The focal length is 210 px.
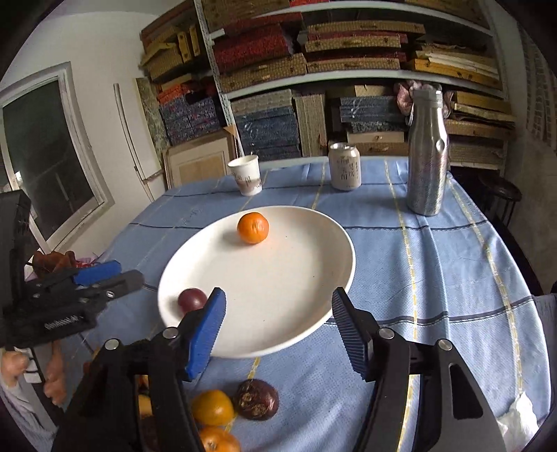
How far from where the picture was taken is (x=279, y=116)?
1.166 m

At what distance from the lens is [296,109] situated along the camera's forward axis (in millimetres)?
1123

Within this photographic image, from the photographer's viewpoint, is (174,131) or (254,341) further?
(174,131)

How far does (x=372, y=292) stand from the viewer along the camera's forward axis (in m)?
0.227

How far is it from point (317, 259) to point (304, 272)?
0.027m

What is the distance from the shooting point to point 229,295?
0.263 metres

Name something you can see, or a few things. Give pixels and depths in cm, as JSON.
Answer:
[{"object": "plate", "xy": [296, 296], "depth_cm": 24.2}]

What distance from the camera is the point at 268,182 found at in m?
0.535

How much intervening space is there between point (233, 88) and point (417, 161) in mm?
1227

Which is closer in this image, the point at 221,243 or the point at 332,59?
the point at 221,243

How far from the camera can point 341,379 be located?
0.158 meters

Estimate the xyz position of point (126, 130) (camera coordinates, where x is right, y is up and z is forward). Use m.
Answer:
(-1.092, 0.755, 1.093)

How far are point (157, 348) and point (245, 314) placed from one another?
0.175 meters

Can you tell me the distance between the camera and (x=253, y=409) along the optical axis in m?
0.135

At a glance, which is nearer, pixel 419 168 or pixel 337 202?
pixel 419 168

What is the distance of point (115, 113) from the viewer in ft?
3.179

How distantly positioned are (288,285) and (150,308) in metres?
0.216

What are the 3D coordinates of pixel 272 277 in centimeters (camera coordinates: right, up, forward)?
(-1.0, -5.3, 27.4)
